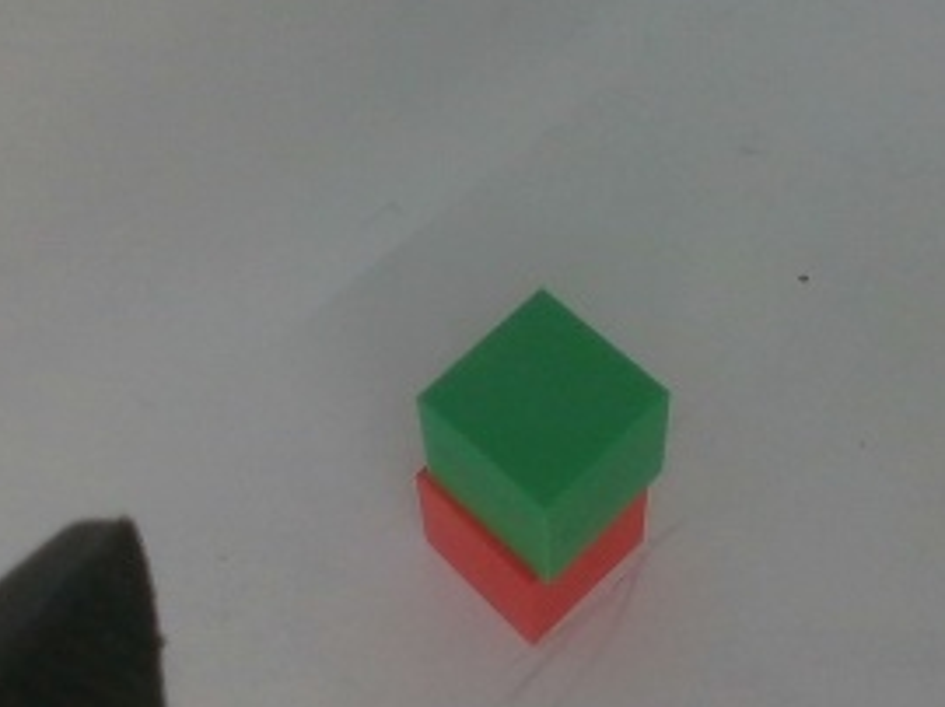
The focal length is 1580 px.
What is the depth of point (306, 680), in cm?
50.8
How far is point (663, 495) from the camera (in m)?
0.55
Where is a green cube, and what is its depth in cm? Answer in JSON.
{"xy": [547, 411], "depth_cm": 43.7}
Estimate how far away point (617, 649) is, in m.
0.51
